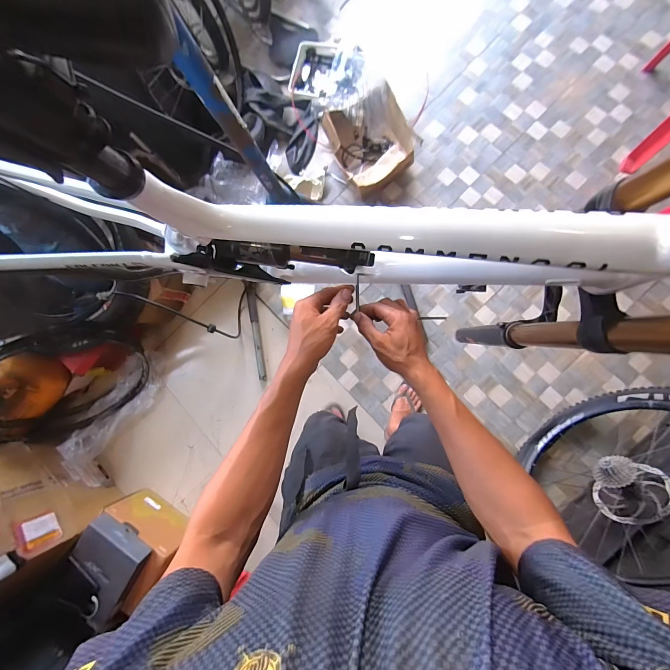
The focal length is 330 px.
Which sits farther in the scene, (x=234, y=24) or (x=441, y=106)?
(x=234, y=24)

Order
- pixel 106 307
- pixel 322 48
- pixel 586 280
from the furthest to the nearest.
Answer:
pixel 322 48, pixel 106 307, pixel 586 280

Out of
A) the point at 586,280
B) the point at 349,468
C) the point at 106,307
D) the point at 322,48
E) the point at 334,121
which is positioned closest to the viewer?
the point at 586,280

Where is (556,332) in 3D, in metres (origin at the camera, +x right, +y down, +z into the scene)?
(0.365, -0.003, 0.544)

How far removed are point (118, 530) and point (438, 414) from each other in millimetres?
1321

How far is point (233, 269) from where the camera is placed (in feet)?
1.76

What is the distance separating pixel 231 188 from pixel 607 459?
5.433 feet

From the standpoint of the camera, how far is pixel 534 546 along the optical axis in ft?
1.07

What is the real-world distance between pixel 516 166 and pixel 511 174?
41mm

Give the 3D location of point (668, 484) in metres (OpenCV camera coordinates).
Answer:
(0.922, 0.414, 0.912)

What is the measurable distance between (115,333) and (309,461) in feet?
3.48

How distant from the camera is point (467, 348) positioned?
4.480 ft

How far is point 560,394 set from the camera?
4.217 feet

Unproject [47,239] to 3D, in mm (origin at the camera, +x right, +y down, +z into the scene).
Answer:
(-943, -314, 1084)

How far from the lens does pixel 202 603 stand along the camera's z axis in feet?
0.93

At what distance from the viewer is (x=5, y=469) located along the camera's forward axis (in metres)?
1.16

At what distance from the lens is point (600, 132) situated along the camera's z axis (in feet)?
4.52

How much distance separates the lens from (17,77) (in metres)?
0.18

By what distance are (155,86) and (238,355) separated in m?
1.06

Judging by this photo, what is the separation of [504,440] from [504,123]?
133.4 cm

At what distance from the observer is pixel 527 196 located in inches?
55.39

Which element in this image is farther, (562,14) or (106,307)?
(562,14)

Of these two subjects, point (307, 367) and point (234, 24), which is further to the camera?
point (234, 24)
